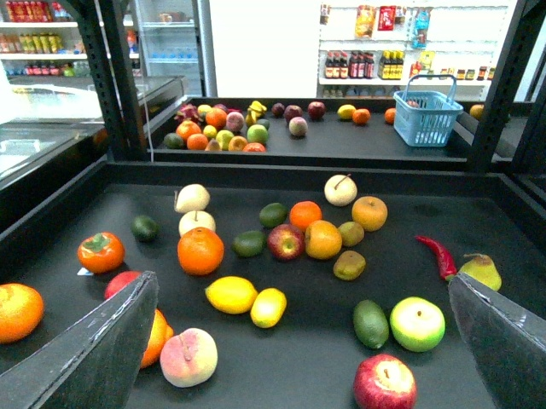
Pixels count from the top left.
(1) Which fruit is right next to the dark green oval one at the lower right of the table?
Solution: A bright green apple-like fruit
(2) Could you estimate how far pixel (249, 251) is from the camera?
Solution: 29.9 inches
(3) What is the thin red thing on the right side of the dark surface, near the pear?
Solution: It is a red chili pepper.
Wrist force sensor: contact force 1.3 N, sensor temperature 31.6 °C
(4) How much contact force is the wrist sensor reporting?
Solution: The wrist sensor reports a contact force of 1.3 N.
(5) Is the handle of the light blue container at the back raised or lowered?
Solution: Raised
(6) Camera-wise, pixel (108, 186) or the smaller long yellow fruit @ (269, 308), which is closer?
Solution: the smaller long yellow fruit @ (269, 308)
